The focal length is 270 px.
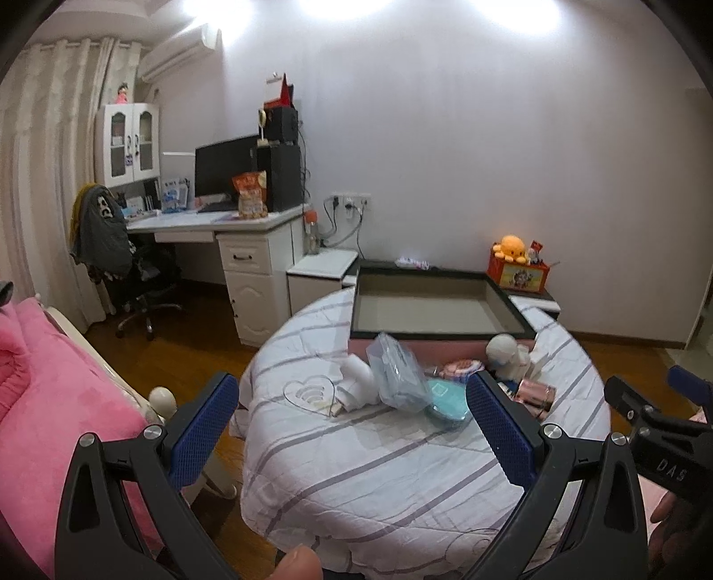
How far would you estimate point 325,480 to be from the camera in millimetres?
219

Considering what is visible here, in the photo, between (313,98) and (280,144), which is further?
(313,98)

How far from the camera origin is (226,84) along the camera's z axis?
1369 mm

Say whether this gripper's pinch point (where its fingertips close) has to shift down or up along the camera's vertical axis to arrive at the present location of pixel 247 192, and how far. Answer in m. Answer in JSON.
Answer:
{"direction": "up", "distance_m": 0.508}

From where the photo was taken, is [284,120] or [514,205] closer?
[284,120]

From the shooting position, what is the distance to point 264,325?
143.2 cm

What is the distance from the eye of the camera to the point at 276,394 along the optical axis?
319mm

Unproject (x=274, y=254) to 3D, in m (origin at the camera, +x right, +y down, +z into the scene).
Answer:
(-0.362, -0.191, 1.282)

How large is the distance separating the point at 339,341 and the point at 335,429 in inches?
6.59

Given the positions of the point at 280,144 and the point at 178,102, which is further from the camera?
the point at 178,102

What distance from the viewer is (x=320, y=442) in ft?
0.849

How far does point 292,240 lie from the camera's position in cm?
144.5

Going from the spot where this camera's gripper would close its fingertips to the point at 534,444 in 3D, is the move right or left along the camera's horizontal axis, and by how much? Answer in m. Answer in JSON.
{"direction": "right", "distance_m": 0.053}

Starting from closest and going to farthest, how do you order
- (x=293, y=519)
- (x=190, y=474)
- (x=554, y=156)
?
(x=190, y=474), (x=293, y=519), (x=554, y=156)

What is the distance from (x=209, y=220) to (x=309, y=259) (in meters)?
0.619

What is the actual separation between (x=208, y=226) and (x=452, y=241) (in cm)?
134.1

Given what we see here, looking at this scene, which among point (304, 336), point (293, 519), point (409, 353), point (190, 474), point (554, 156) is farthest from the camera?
point (554, 156)

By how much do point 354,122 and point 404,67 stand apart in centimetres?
46.1

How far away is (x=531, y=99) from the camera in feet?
3.283

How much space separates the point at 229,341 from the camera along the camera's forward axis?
1550mm

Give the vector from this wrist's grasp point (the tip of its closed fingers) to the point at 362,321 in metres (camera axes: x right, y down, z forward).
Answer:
(0.022, 0.013, 0.343)

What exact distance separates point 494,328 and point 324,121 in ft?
4.843

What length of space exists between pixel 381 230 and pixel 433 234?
1.013ft

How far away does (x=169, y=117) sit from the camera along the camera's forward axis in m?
1.553

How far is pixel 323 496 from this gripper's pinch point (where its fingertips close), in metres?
0.173

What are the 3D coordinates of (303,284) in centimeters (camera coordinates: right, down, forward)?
(-24.2, -4.7, 142.8)

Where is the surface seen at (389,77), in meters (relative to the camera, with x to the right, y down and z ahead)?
(0.222, -1.210, 1.176)
